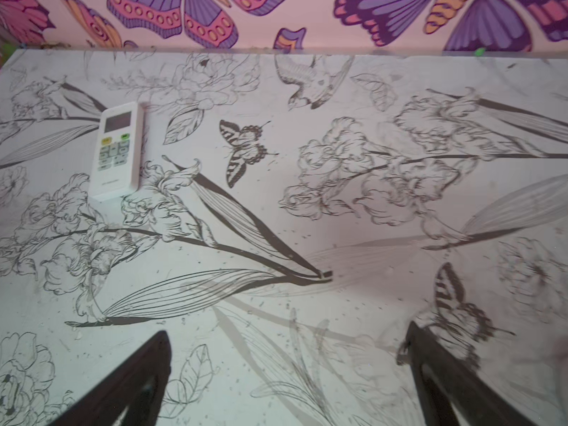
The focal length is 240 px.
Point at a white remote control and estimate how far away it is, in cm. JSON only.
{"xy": [115, 173], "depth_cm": 28.9}
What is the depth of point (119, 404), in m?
0.07
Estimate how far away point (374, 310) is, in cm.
20.9
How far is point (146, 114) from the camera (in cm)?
34.5
